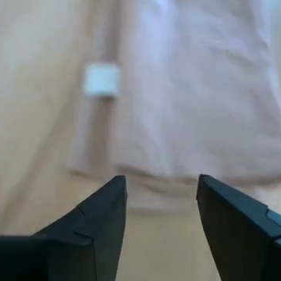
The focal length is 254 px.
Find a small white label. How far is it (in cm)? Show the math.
Pixel: (102, 80)
Endpoints: (84, 79), (119, 81)
Apparent size = √((119 - 84)² + (81 - 79)²) = 35 px
True size ≈ 2.5 cm
Depth = focal length · true size / apparent size = 254 · 2.5 / 35 = 18.1 cm
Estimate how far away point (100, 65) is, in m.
0.189
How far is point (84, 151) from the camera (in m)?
0.168
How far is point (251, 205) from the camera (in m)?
0.074
